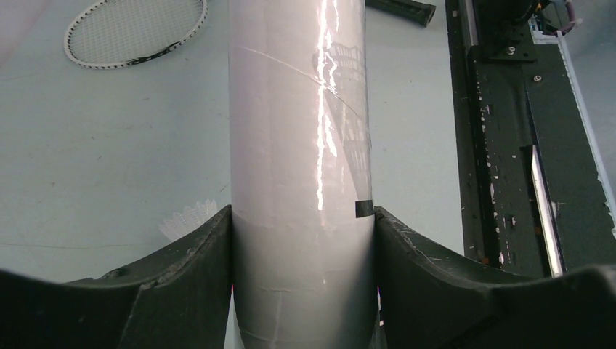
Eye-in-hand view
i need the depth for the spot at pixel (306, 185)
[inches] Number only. 4.2
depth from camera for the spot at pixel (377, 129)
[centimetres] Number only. 40.3
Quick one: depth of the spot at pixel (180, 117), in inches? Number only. 17.0
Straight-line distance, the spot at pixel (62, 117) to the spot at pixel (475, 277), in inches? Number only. 21.9
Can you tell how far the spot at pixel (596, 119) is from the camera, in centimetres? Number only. 38.5
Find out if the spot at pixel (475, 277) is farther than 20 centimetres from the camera No.
